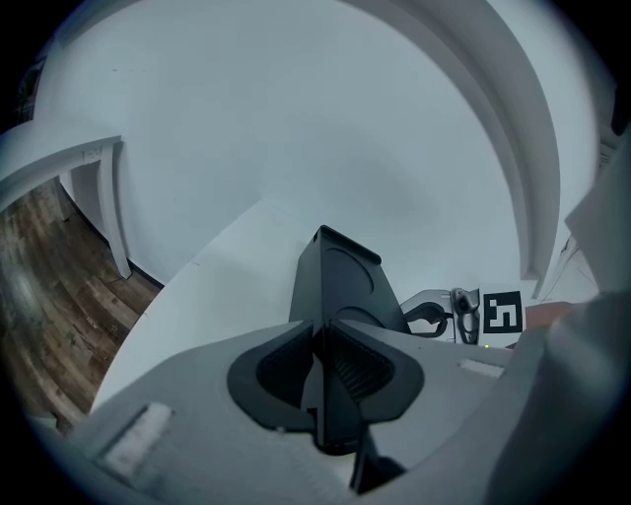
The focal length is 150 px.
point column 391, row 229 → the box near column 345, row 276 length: 286 mm
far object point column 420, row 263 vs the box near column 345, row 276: point column 420, row 263
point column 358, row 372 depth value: 69 mm
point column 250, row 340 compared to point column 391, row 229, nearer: point column 250, row 340
